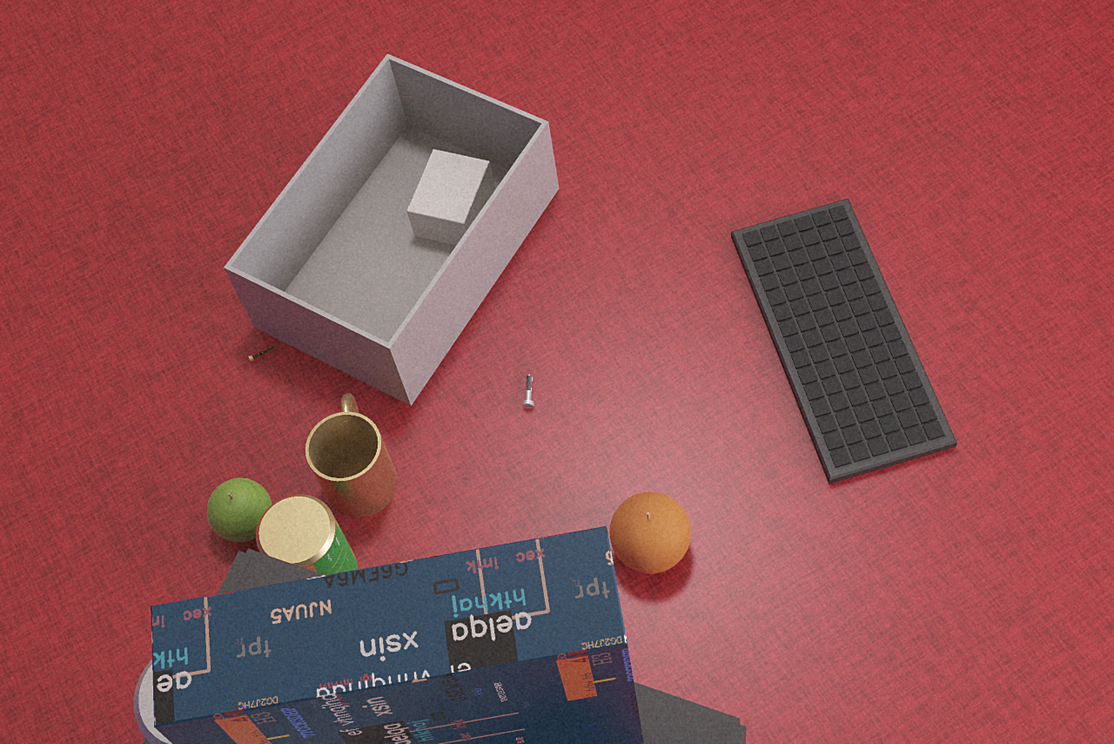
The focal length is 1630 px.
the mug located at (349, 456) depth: 1.64 m.
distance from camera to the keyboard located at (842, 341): 1.63 m.
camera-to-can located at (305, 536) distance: 1.49 m.
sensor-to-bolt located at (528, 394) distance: 1.65 m.
